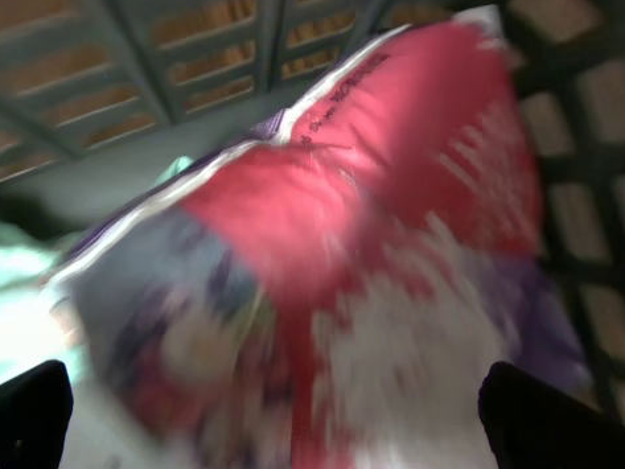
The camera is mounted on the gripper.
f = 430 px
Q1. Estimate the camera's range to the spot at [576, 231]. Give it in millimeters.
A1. 163 mm

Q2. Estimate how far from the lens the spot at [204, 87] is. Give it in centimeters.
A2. 14.4 cm

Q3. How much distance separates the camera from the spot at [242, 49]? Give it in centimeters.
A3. 13.0 cm

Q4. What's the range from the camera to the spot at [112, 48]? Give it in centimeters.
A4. 10.2 cm

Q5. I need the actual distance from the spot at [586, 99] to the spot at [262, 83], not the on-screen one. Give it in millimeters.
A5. 107 mm

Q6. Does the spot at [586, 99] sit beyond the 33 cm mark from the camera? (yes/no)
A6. No

